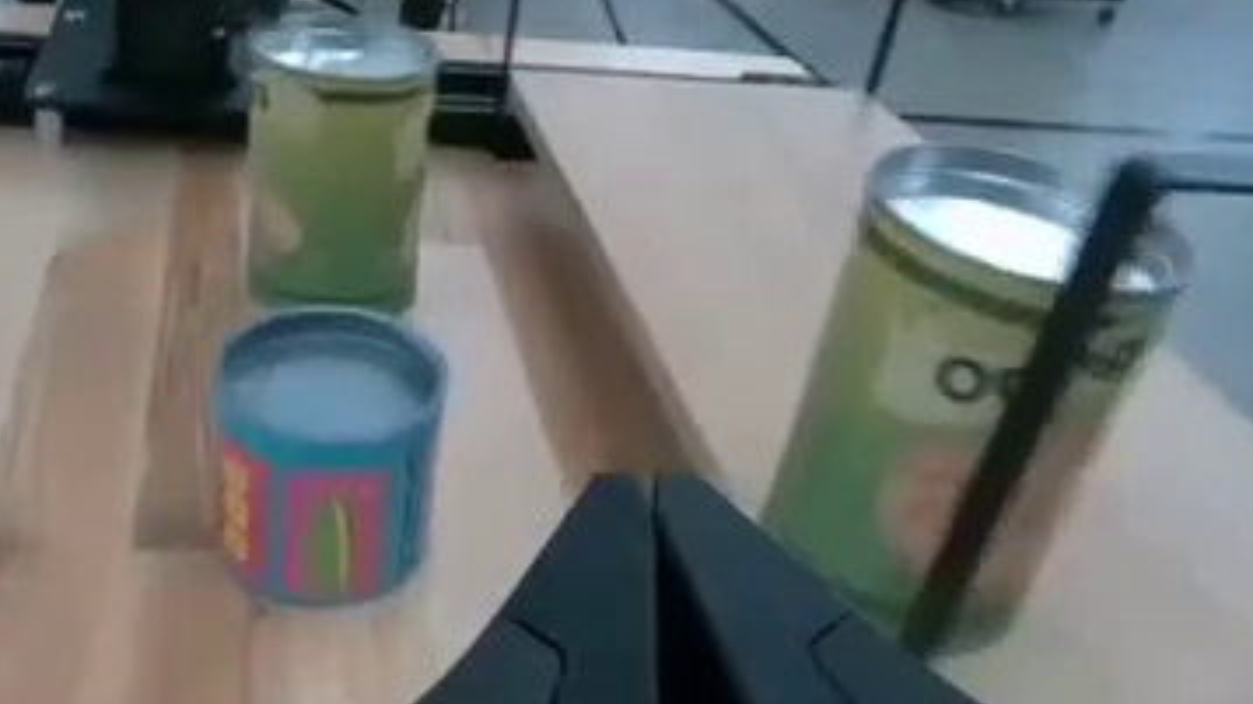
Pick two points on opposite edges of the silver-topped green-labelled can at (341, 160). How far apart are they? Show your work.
Physical span ≈ 6.3 cm
Edge pixels: (249, 155), (424, 166)
Span in pixels = √((424 - 249)² + (166 - 155)²) = 175 px
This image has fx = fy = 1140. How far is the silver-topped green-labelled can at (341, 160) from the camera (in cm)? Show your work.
Depth = focal length · physical span / span in pixels = 1140 · 6.3 / 175 = 41.0 cm
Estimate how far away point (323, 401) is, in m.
0.31
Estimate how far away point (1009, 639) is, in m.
0.28
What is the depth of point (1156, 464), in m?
0.35
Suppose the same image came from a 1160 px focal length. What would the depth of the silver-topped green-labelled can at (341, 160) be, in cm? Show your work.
Depth = focal length · physical span / span in pixels = 1160 · 6.3 / 175 = 41.8 cm
